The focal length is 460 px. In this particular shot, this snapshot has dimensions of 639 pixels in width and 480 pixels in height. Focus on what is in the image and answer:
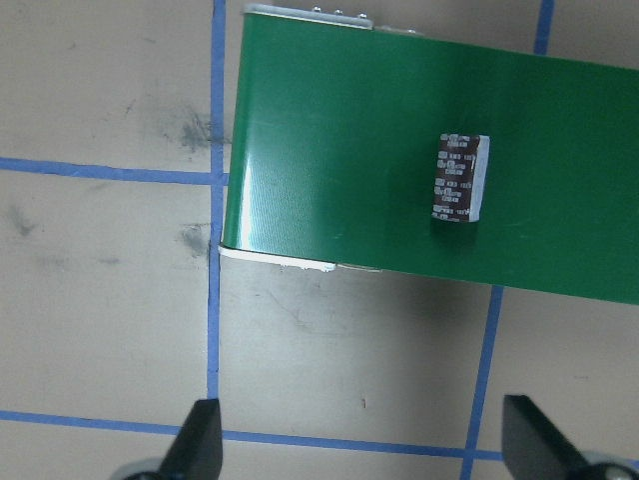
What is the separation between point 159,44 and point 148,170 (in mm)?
98

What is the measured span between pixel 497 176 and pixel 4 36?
0.39 m

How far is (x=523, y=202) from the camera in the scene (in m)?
0.31

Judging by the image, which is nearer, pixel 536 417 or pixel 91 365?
pixel 536 417

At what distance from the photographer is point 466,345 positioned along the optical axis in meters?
0.41

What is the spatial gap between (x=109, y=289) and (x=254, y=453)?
201 millimetres

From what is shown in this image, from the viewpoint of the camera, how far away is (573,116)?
299mm

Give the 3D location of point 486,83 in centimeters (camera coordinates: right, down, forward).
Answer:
(10.3, -9.9, 29.3)

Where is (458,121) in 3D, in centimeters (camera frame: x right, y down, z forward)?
(8.7, -7.6, 29.8)

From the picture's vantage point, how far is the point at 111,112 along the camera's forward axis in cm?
36.8

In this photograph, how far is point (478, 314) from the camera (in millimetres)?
398

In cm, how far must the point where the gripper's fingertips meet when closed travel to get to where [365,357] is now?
25.4

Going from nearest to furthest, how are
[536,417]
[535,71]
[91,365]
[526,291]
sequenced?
[536,417], [535,71], [526,291], [91,365]

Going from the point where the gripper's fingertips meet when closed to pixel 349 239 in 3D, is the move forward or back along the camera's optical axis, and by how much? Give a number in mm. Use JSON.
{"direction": "forward", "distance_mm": 153}

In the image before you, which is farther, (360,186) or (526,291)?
(526,291)

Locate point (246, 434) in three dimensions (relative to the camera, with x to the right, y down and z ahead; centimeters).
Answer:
(-7.3, 18.2, 43.1)

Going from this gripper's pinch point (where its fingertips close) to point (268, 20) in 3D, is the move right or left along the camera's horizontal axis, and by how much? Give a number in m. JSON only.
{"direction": "left", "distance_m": 0.046}

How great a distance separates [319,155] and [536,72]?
0.15 meters

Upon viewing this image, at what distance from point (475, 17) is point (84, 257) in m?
0.37

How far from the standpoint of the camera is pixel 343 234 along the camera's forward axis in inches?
12.33

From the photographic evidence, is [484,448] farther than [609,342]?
Yes

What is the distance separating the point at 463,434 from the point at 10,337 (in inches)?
16.58

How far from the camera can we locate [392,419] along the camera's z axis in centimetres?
42.3

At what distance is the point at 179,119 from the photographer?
0.37 metres

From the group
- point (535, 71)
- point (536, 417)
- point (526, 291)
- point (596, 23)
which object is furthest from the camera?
point (526, 291)

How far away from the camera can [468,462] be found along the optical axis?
431 mm

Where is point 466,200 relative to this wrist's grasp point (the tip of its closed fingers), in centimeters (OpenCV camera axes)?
(7.8, -8.3, 13.2)
